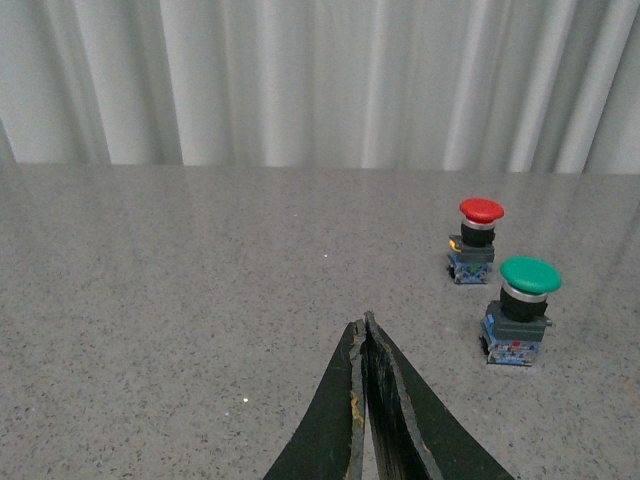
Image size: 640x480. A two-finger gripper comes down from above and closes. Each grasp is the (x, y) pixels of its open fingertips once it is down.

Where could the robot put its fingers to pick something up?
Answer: [[477, 292], [566, 321]]

